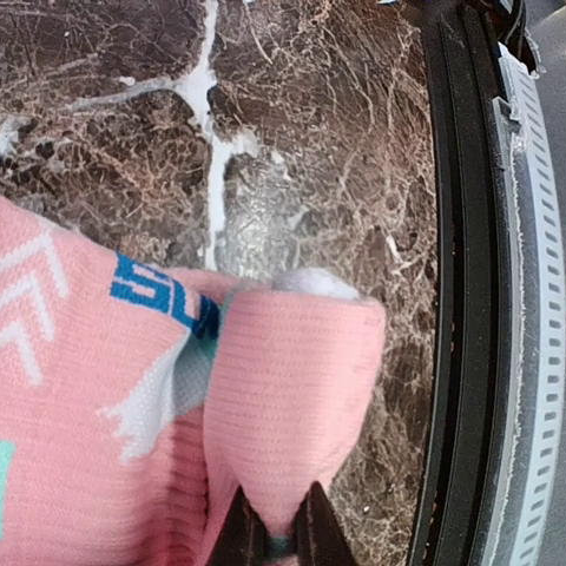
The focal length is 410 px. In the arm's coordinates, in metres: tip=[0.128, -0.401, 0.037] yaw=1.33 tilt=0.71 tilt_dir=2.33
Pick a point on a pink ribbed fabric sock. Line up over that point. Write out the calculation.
Pink ribbed fabric sock: pixel (85, 423)
Going straight down, the gripper lands at: (241, 468)
Error right in the picture ≈ -0.044 m
Error up in the picture ≈ 0.021 m
Picture right, in the arm's axes = (cos(yaw), sin(yaw)) = (cos(1.33), sin(1.33)) = (0.238, 0.971)
Picture up, in the arm's axes = (-sin(yaw), cos(yaw)) = (-0.971, 0.238)
Move = error right * picture right + error up * picture up = -0.044 * (0.238, 0.971) + 0.021 * (-0.971, 0.238) = (-0.031, -0.038) m
Goal = tip + move = (0.128, -0.401) + (-0.031, -0.038) = (0.097, -0.439) m
Length of the move = sqrt((-0.031)^2 + (-0.038)^2) = 0.049 m
Already lined up (within 0.02 m)? 0.049 >= 0.02, so no
